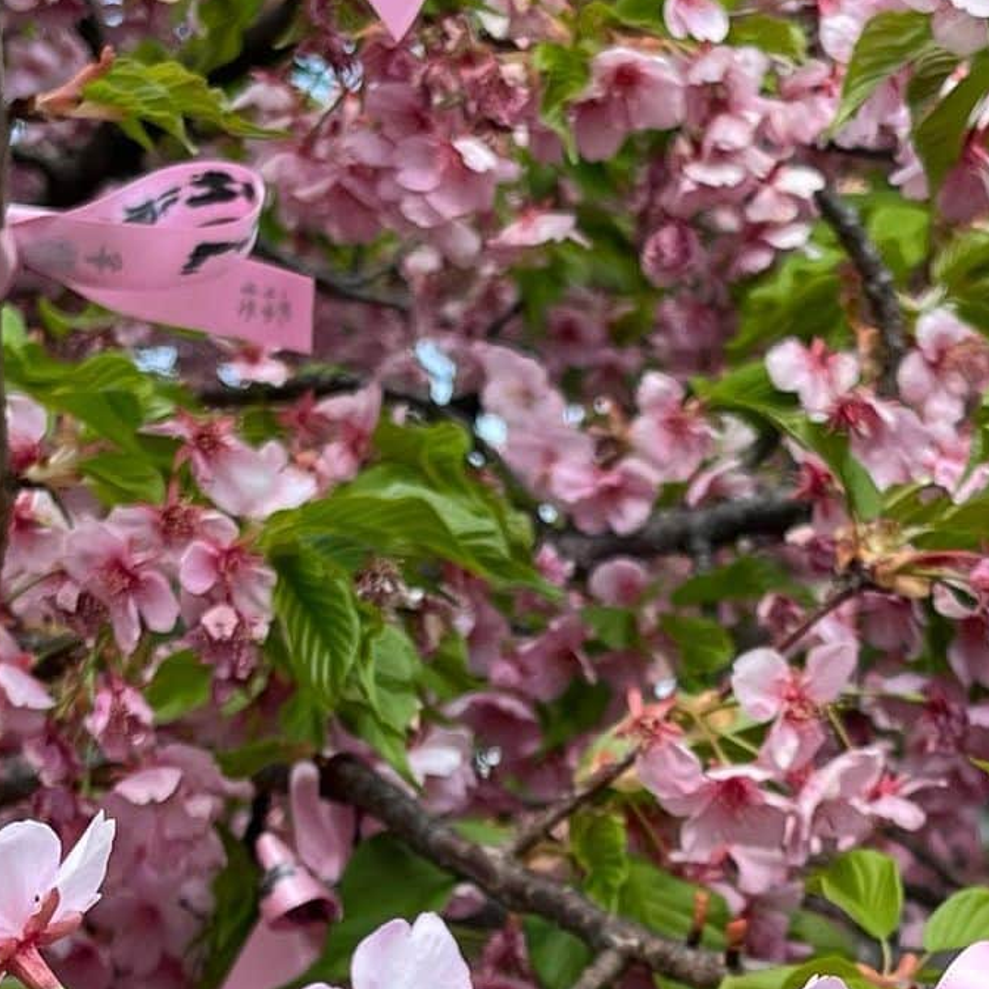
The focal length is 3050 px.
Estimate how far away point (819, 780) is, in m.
0.568
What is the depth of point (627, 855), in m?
0.612
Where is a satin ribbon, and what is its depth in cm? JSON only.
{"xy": [261, 967], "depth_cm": 58.1}
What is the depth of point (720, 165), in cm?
66.5
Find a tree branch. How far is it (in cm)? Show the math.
Position in the image: (514, 877)
Opposite edges: (320, 771), (713, 985)
Apparent size = sqrt((713 - 320)^2 + (985 - 771)^2) = 447 px
Real size: about 8.5 cm
Distance from the camera = focal length * real size / apparent size = 3050 * 8.5 / 447 = 58.0 cm
